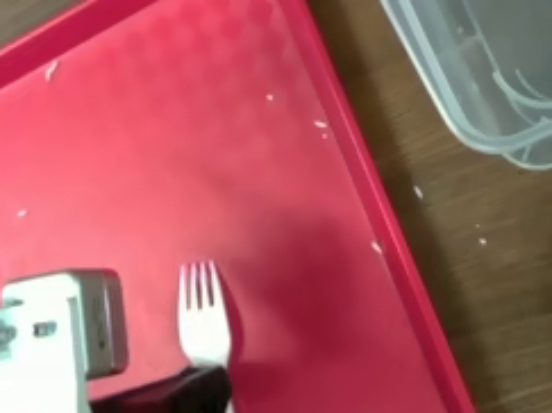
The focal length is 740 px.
From the camera's point of view, which is nearer: the spot at pixel <180, 80> or the spot at pixel <101, 405>?
Answer: The spot at pixel <101, 405>
What is the distance between the camera and the spot at pixel <98, 389>? A rough figure will do. Write numbers in words.
Answer: Sixteen inches
Where along the depth axis is the spot at pixel <141, 23>, counting from the camera? A rough figure will do. Write numbers in words.
Answer: Sixteen inches
What is the distance between the spot at pixel <98, 389> and the spot at pixel <271, 209>, measured point to point? A rough figure will do. Write numbers in words.
Answer: Five inches
Estimate the distance from the camera to the spot at pixel <266, 96>. A rough figure will do. Write numbers in words.
Answer: Fifteen inches
If I'm looking through this camera, how far away is the spot at pixel <303, 316>? A rough figure will do. Write numbers in words.
Answer: Fifteen inches
I need to know if the spot at pixel <271, 209> is closer than 9 inches to the camera. (Y/N)
Answer: N
